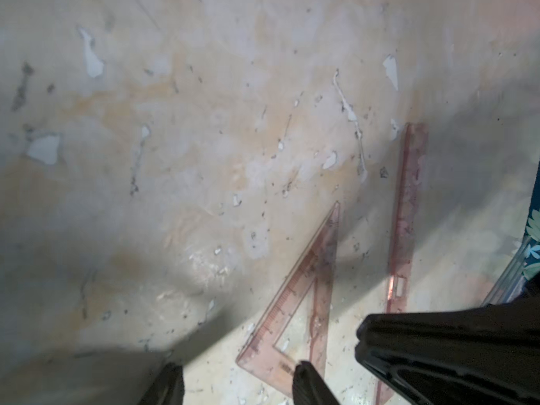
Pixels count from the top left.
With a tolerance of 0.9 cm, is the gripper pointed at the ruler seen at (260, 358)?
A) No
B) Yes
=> A) No
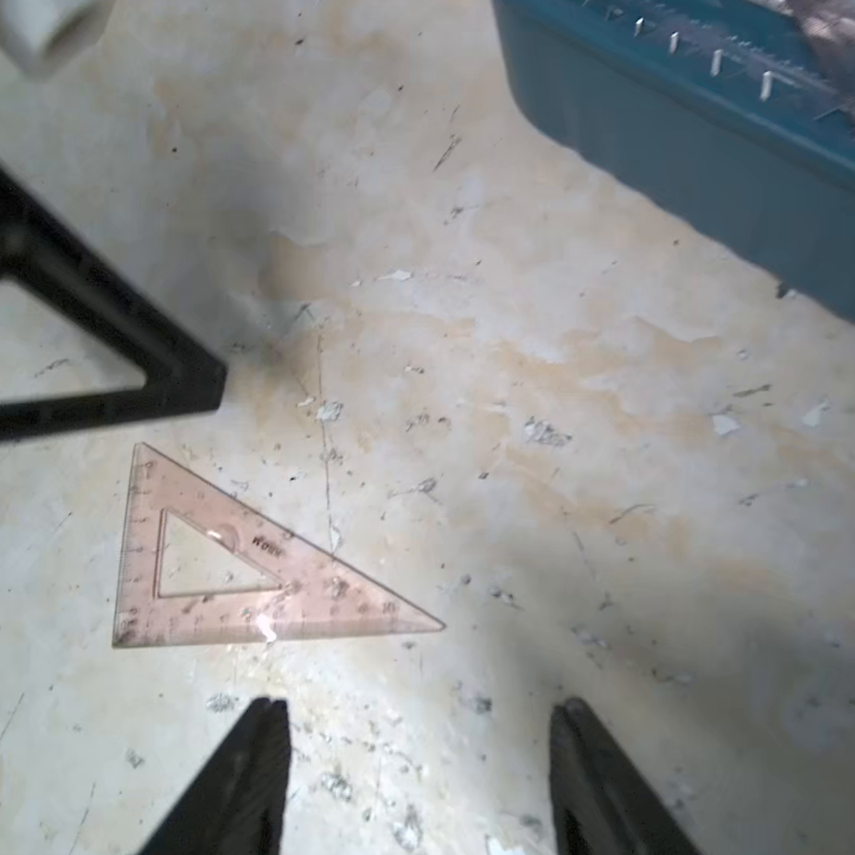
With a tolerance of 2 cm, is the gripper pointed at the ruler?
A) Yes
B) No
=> B) No
